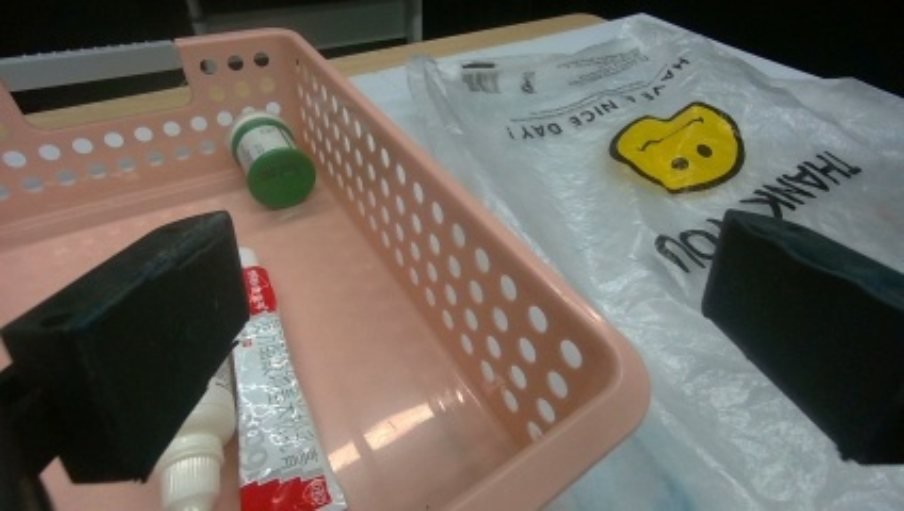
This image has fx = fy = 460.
On which side should I place a label so it sits over the white cap at (192, 456), right or left?

left

Does a leftward nudge carry the bag at (612, 141) away from the centre or toward the centre of the image?

toward the centre

I want a half-size crop that excludes the white cap at (192, 456). Which half do I discard, right or left?

left

